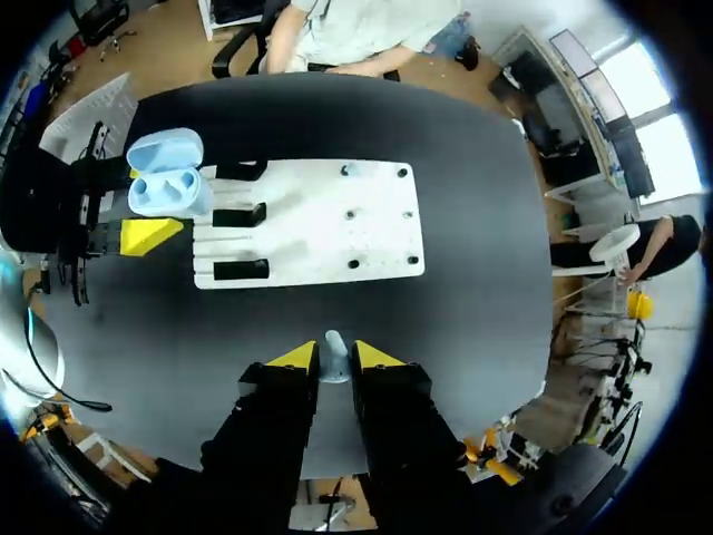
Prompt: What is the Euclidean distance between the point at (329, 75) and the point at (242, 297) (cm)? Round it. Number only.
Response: 38

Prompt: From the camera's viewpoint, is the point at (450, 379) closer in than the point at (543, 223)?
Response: yes

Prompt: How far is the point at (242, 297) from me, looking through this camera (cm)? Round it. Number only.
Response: 27

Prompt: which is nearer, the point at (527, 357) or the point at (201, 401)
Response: point at (201, 401)

